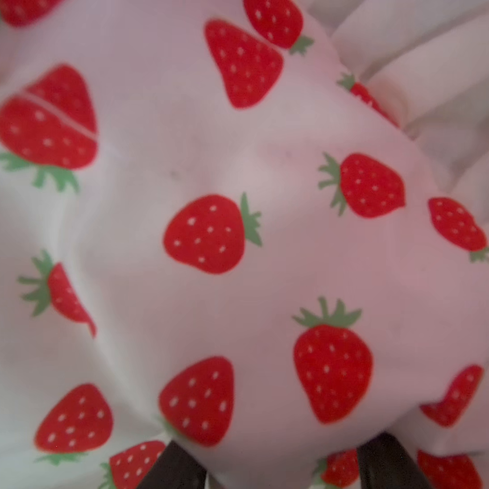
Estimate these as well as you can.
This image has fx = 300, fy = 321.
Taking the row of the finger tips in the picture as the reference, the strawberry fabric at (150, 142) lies above it.
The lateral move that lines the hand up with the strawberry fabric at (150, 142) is 2.8 cm to the left.
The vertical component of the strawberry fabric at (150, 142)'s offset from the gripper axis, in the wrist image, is 8.1 cm up.
